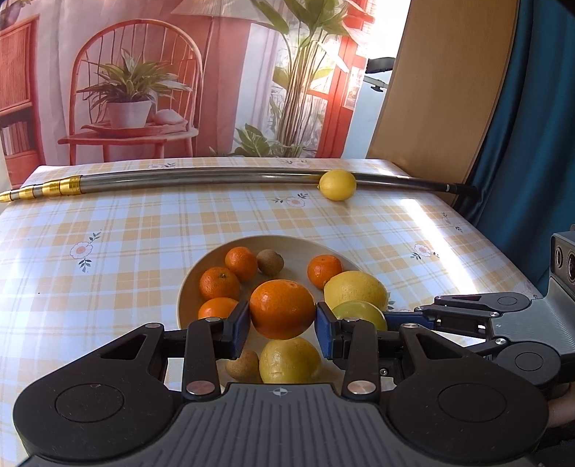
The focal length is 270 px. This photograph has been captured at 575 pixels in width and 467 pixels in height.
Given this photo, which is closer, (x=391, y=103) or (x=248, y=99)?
(x=391, y=103)

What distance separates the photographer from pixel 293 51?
0.68 metres

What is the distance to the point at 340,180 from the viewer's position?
43.8 centimetres

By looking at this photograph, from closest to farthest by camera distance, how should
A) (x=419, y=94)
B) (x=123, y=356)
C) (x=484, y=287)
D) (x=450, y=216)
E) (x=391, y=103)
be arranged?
1. (x=123, y=356)
2. (x=484, y=287)
3. (x=450, y=216)
4. (x=419, y=94)
5. (x=391, y=103)

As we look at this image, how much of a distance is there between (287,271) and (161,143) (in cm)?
66.4

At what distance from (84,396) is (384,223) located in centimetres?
45.3

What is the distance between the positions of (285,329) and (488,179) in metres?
0.78

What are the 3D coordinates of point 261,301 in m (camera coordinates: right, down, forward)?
(-0.013, 0.035, 0.136)

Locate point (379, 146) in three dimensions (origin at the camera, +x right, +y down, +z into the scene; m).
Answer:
(0.280, -0.266, 0.776)

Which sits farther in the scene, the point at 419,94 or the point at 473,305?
the point at 419,94

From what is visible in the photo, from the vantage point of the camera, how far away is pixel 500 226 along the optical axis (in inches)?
19.76

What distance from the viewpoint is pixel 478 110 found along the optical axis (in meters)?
0.56

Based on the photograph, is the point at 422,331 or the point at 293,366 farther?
the point at 293,366

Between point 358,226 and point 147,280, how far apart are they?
0.31 meters

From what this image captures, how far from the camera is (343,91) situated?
2.612ft

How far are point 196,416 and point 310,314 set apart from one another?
0.10m

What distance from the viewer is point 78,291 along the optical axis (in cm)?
21.8

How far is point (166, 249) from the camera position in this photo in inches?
11.73

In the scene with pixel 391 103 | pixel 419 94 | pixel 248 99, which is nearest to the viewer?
pixel 419 94

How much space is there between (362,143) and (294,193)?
0.75m

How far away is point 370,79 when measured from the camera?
0.96 metres

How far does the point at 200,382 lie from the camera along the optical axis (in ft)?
0.20

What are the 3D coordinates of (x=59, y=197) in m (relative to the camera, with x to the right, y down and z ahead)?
(-0.371, -0.064, 0.329)
